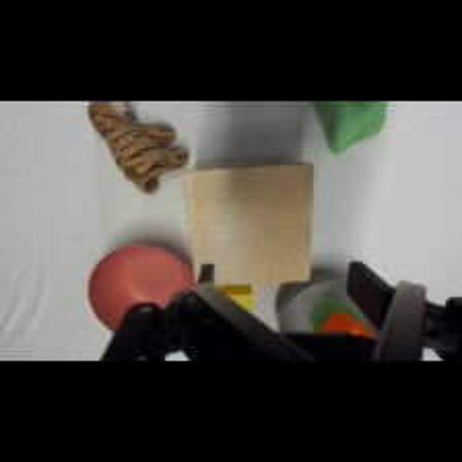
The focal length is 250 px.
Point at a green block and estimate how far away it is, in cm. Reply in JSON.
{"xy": [345, 124], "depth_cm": 32.4}
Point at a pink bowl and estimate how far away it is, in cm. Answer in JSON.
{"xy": [126, 277], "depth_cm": 43.6}
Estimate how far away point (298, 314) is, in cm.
46.3
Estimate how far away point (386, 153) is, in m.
0.381
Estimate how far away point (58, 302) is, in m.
0.457
